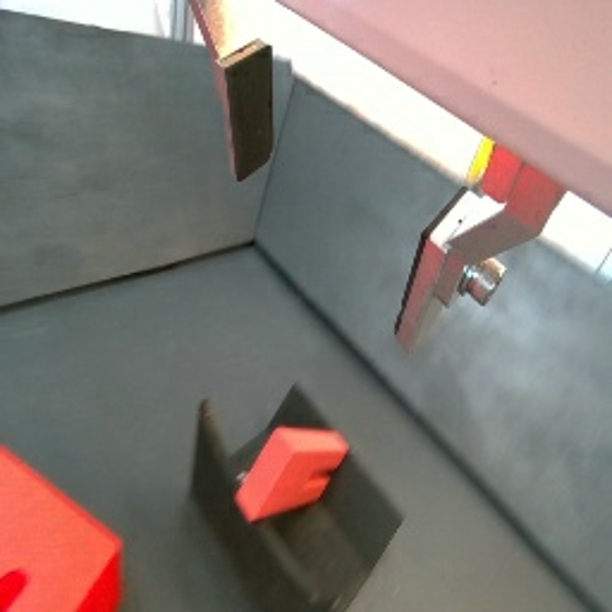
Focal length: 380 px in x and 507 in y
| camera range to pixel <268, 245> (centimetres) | 51.6 |
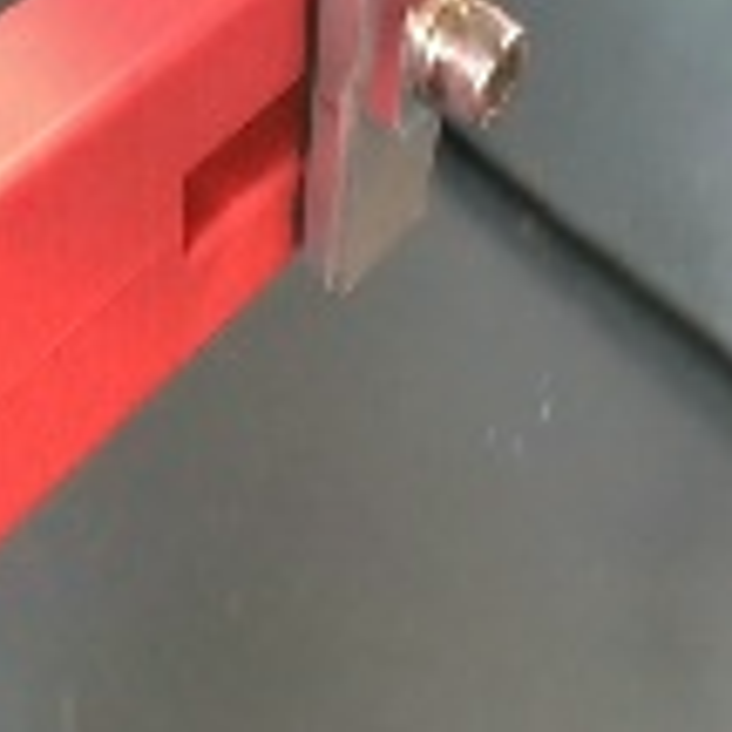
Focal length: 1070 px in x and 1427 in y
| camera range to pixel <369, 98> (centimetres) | 12.5 |
